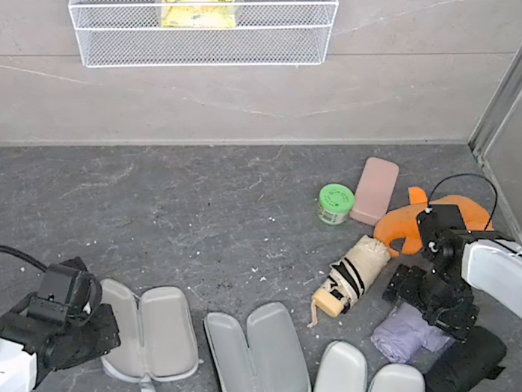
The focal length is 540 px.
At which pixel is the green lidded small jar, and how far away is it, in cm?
(336, 200), 107.2 cm
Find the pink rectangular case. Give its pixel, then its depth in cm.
(377, 182), 113.1 cm
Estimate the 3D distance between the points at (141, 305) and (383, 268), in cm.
44.5
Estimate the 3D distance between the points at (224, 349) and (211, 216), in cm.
28.7
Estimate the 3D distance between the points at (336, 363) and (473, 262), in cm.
32.4
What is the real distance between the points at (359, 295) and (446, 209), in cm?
24.0
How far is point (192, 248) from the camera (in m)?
1.06
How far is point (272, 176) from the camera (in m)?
1.18
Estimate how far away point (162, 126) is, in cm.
123.1
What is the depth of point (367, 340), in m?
0.93
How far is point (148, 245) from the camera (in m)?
1.07
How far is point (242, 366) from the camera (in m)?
0.90
